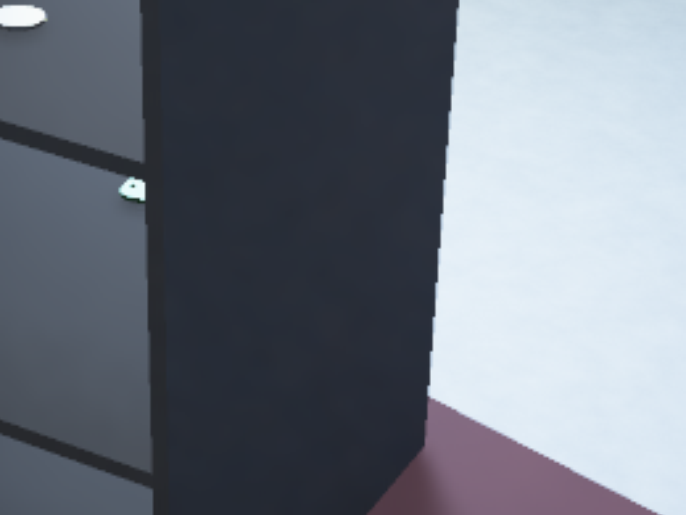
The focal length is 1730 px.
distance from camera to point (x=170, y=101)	69.5 centimeters.
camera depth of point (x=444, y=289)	262.9 centimeters.
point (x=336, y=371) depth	92.2 centimeters.
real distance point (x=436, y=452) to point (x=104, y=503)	20.6 centimeters.
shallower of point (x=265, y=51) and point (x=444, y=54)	Point (x=265, y=51).
